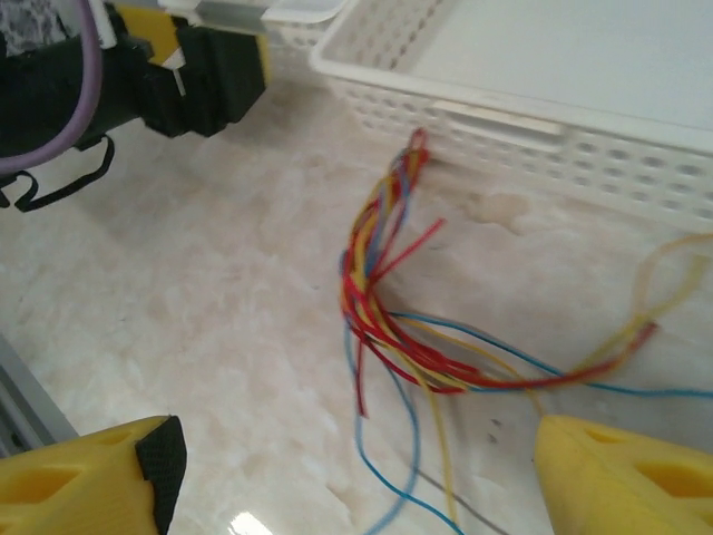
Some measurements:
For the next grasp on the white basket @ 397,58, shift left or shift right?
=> The white basket @ 397,58? right.
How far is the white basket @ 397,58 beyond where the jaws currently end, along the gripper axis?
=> 31 cm or so.
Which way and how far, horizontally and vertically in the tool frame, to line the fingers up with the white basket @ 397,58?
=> You'd move 3 cm right and 7 cm up.
